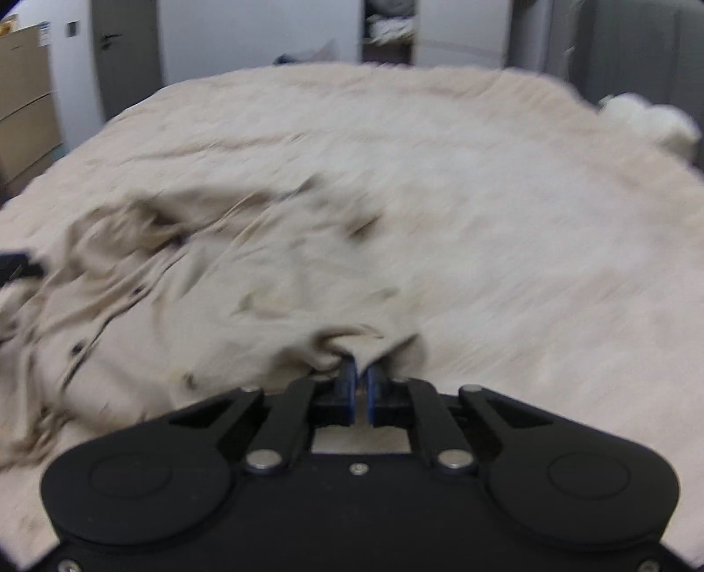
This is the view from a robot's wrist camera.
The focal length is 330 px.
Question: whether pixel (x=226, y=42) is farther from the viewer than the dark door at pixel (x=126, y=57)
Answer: yes

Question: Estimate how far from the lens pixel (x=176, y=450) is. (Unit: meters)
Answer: about 0.05 m

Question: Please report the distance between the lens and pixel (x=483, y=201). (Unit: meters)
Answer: about 0.43 m

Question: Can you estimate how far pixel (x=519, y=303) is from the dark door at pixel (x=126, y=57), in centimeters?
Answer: about 273 cm

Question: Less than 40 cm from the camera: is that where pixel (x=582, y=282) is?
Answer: yes

